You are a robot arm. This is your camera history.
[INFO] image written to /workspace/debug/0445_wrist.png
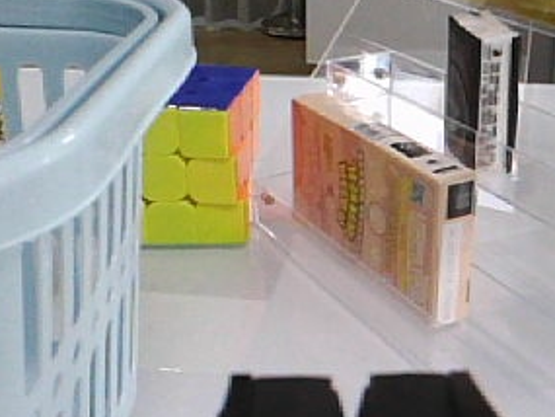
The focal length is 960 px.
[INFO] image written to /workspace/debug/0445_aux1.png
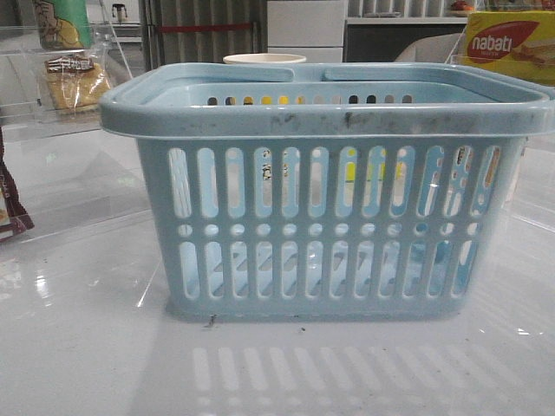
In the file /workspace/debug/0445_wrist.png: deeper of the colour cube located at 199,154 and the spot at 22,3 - the colour cube located at 199,154
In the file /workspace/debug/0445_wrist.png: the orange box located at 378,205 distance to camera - 20 inches
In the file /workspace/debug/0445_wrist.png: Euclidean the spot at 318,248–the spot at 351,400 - 6 inches
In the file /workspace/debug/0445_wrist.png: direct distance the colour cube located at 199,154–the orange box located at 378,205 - 4 inches
